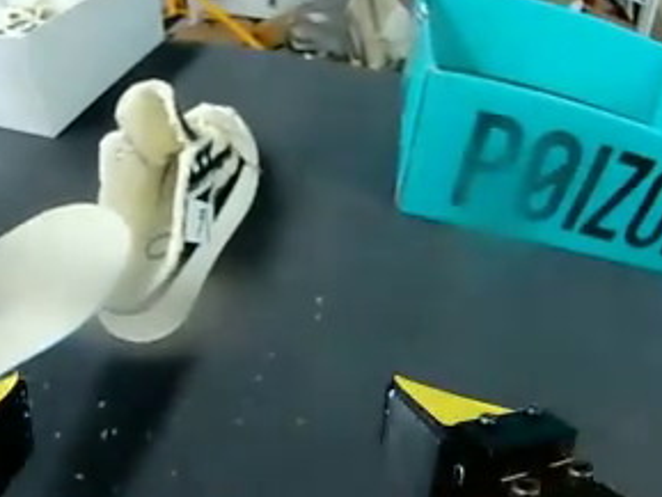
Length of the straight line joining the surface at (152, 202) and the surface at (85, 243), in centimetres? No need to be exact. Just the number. 10
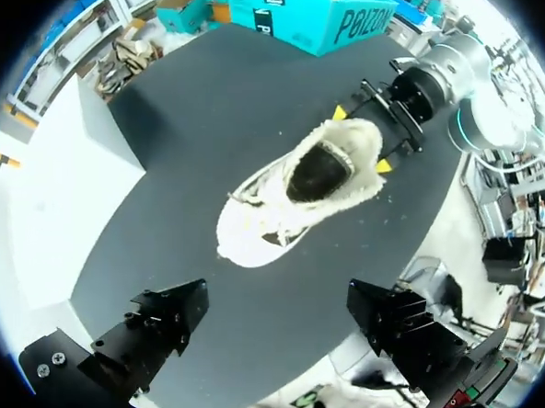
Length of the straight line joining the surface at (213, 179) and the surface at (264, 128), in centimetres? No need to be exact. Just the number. 11
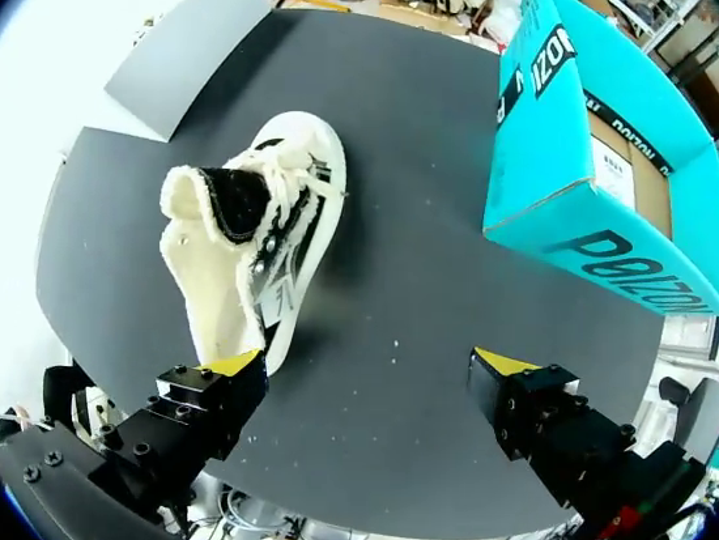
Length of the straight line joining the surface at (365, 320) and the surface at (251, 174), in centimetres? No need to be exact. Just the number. 16
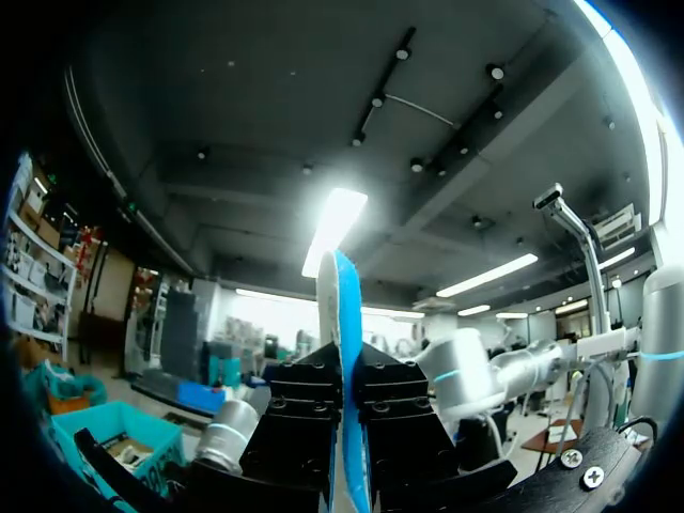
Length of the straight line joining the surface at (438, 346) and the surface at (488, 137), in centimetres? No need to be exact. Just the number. 172
